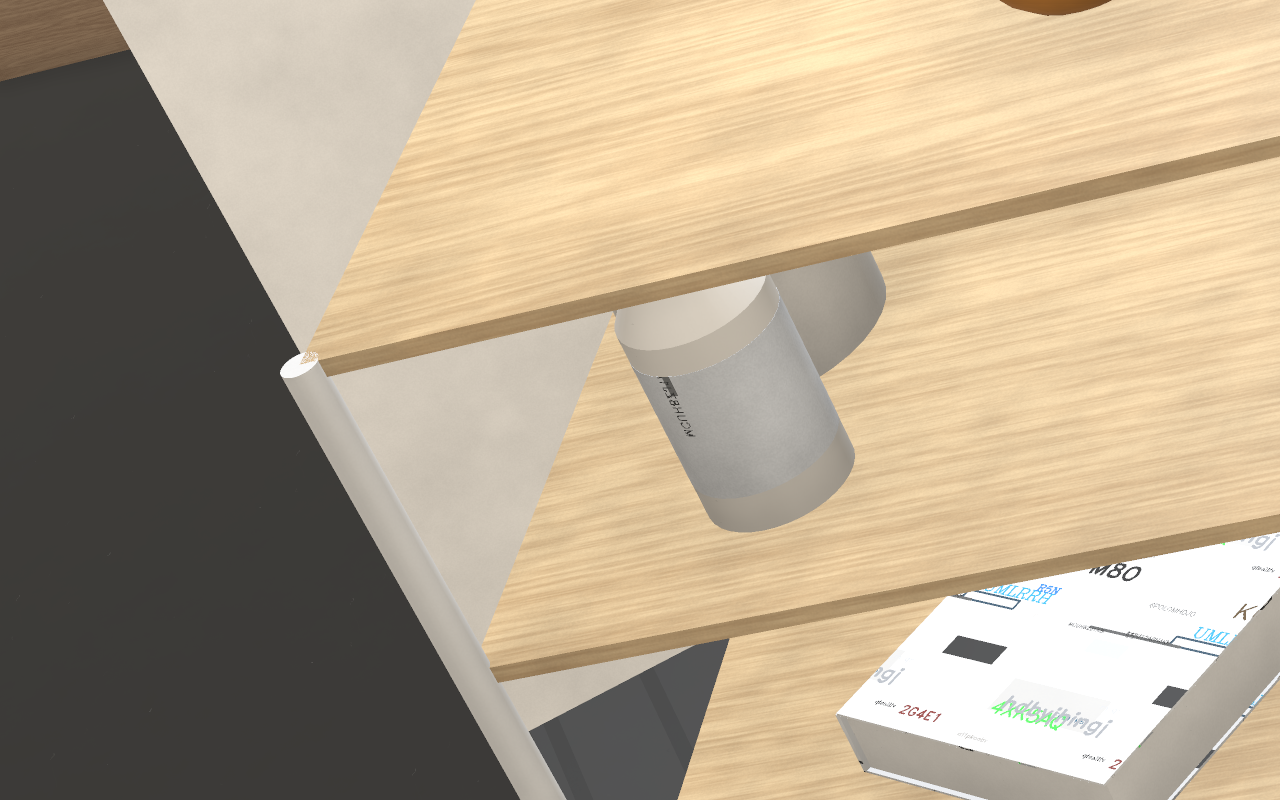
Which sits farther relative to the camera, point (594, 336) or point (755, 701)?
point (594, 336)

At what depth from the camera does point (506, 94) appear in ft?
4.78

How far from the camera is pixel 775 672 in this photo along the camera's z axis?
1.59 metres

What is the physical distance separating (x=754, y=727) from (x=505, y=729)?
0.16 meters

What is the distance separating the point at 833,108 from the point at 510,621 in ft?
0.72

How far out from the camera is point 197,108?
1.80 m

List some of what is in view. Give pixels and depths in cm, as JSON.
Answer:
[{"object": "bottle", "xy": [739, 402], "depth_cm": 139.2}]

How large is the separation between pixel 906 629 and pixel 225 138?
415 millimetres

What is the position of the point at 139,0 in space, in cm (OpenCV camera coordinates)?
(-21.1, -16.9, 177.6)

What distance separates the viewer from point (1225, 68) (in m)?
1.27

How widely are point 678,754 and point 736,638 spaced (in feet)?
0.70

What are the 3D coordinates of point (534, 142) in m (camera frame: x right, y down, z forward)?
(-0.036, -0.087, 1.418)

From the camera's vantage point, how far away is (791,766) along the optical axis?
1.54 meters

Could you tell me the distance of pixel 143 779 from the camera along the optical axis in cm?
351.2

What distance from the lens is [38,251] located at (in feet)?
14.58

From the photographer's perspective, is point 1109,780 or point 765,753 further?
point 765,753

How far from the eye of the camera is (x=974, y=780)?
1470 mm
